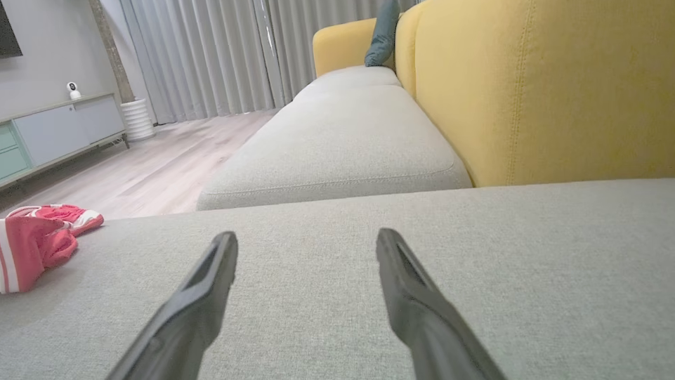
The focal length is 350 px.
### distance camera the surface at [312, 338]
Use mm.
242 mm.

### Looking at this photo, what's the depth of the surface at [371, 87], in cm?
154.2 cm.

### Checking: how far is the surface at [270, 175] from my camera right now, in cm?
70.0 cm.

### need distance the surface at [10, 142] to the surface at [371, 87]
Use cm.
221.4 cm.

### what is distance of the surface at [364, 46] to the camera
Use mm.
2717 mm.

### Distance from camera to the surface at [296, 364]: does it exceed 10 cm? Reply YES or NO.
YES.

